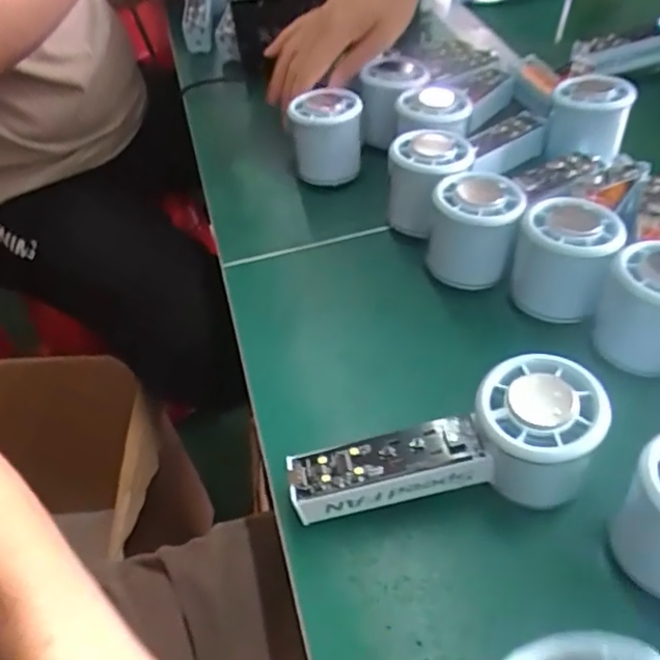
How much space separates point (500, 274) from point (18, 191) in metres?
0.581

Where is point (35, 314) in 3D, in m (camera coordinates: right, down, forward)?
(-0.459, -0.023, 0.971)

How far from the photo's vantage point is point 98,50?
72.1 centimetres

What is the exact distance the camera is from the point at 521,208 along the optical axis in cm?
38.1

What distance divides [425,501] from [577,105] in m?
0.324

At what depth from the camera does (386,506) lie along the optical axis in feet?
1.033

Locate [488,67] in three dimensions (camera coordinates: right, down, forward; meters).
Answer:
(0.140, -0.232, 0.552)

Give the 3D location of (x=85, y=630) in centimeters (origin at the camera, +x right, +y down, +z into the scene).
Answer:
(-10.5, 12.8, 26.6)

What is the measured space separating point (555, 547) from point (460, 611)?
0.057 meters

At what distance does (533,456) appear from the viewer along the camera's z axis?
0.276 metres

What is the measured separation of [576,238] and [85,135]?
59.1 centimetres

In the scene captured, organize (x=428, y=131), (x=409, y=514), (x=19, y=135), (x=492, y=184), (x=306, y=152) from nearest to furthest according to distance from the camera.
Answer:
(x=409, y=514), (x=492, y=184), (x=428, y=131), (x=306, y=152), (x=19, y=135)

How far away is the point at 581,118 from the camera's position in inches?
18.43

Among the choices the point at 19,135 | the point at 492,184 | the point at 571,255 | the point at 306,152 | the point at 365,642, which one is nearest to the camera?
the point at 365,642

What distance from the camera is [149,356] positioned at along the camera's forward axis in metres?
0.717

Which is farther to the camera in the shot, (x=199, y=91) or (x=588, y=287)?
(x=199, y=91)

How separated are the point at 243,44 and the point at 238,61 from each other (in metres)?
0.018

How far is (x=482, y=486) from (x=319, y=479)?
3.28 inches

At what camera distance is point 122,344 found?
0.732 meters

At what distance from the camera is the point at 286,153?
0.523m

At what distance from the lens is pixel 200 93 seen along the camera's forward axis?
0.624m

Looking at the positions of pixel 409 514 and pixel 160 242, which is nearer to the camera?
pixel 409 514

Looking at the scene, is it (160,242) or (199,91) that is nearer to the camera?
(199,91)
